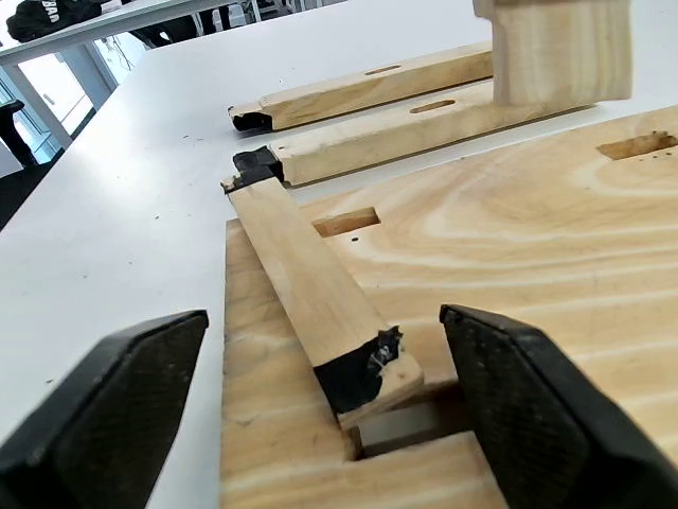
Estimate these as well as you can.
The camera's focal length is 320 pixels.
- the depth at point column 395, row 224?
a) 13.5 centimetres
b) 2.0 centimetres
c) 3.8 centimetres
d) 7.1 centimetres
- a) 13.5 centimetres
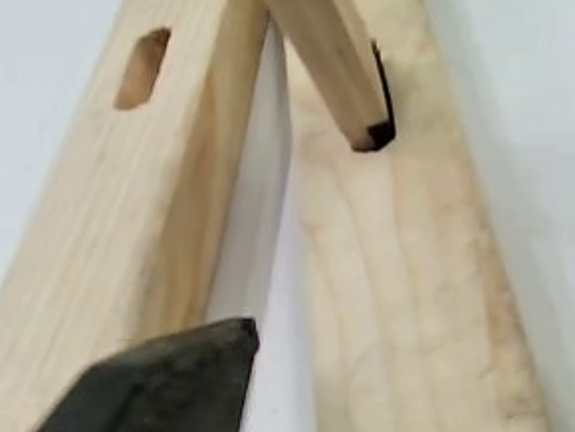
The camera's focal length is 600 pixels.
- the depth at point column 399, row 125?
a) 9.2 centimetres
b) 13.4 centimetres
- b) 13.4 centimetres
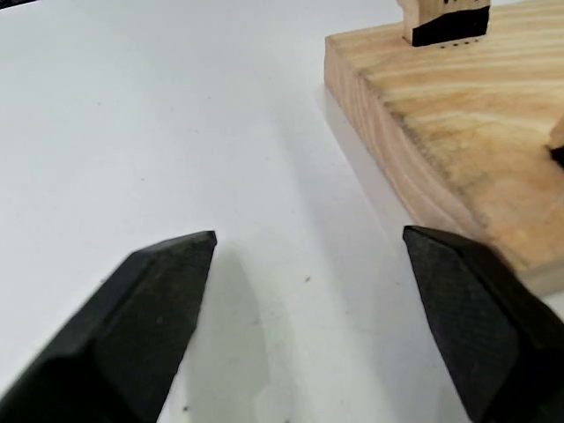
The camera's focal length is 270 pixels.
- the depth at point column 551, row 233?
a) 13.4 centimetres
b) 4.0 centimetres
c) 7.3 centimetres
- c) 7.3 centimetres
